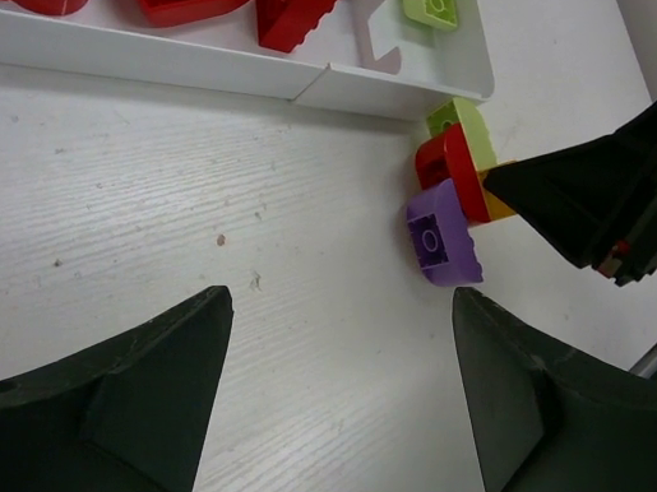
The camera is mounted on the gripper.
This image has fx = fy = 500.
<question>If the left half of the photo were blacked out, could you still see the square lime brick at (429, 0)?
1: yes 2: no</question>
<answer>1</answer>
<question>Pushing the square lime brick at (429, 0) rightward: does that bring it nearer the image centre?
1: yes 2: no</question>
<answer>2</answer>
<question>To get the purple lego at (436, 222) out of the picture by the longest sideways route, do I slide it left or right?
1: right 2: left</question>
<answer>2</answer>
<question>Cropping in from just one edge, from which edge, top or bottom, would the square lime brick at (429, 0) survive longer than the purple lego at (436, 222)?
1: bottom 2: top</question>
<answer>1</answer>
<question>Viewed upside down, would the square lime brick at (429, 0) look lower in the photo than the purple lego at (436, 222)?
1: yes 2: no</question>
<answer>1</answer>
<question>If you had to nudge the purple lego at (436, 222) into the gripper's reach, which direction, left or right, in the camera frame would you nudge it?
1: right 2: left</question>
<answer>2</answer>
